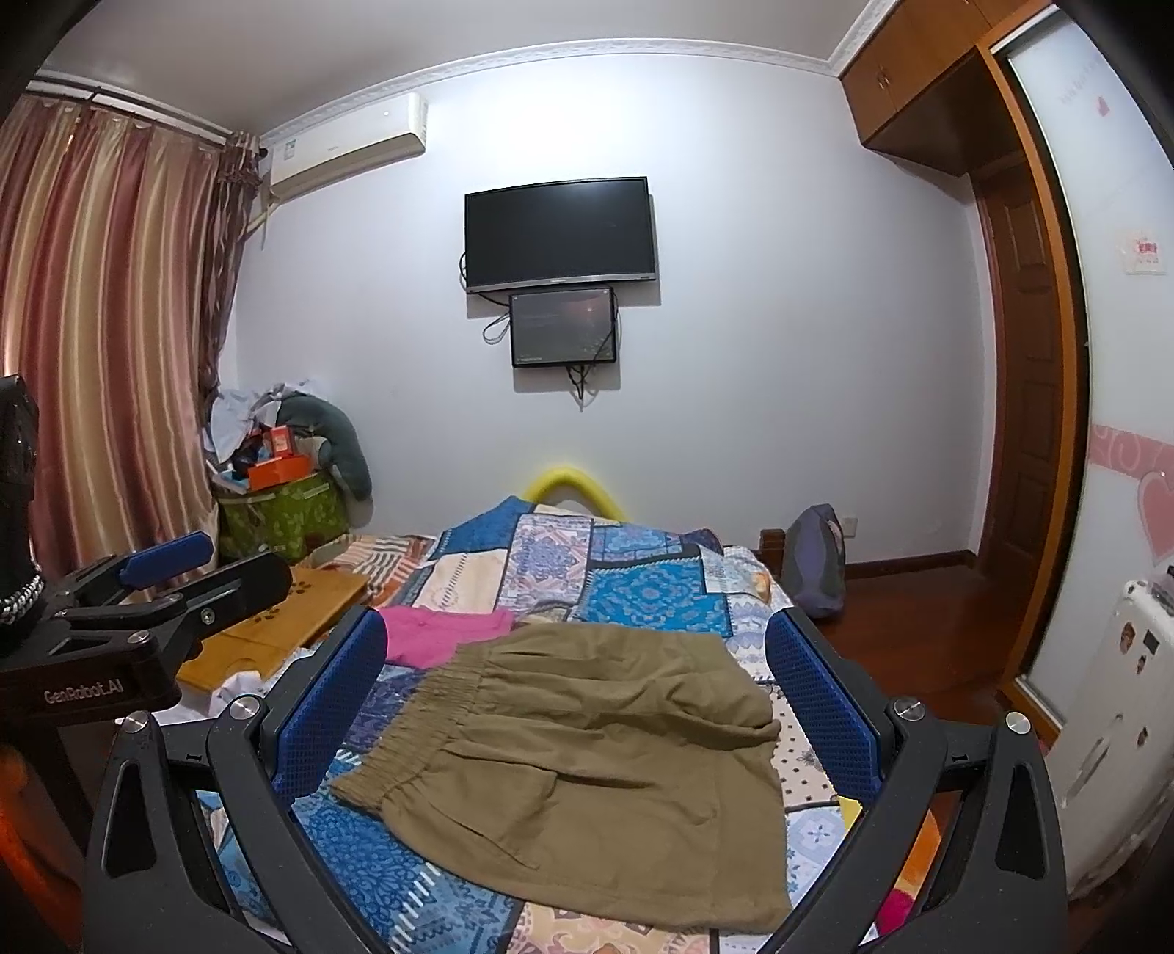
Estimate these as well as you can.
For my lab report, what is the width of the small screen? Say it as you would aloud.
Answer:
three hundred eighty-two millimetres
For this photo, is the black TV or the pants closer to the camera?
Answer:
the pants
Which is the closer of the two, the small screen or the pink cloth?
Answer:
the pink cloth
